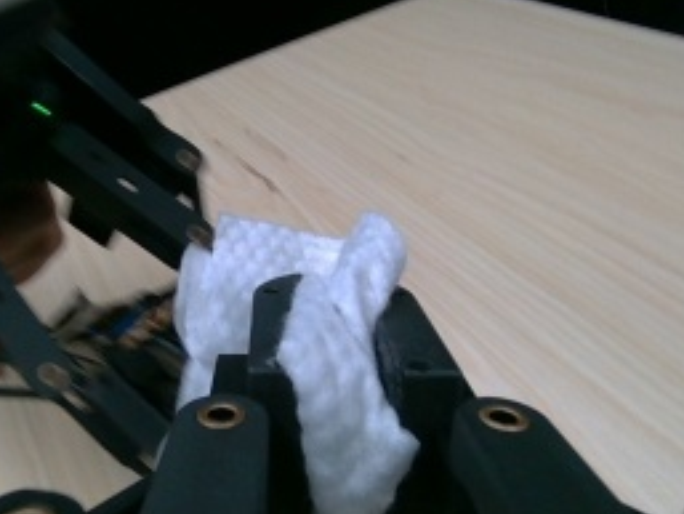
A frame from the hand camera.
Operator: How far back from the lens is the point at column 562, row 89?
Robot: 16.9 inches.
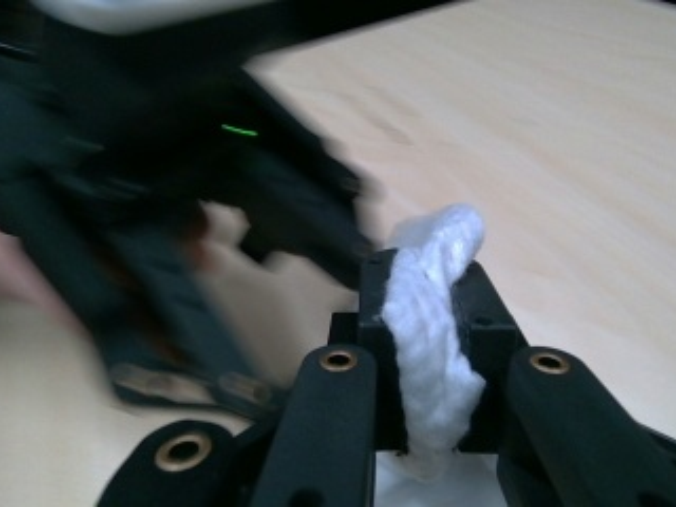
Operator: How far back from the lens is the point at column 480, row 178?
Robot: 10.3 inches.
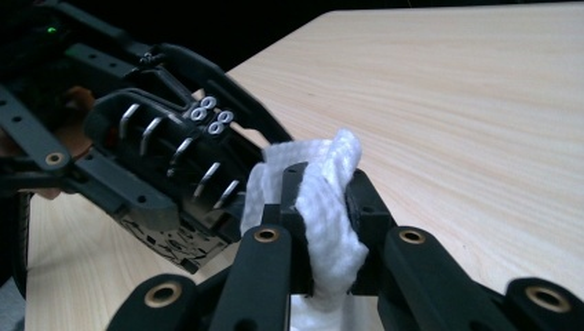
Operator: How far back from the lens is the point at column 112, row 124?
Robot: 4.4 inches.
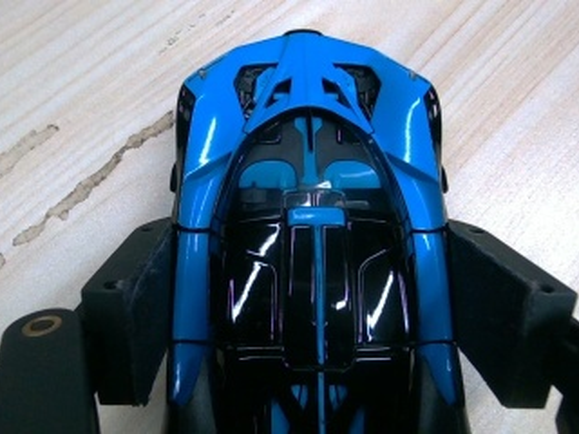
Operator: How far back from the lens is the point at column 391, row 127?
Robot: 3.4 inches.
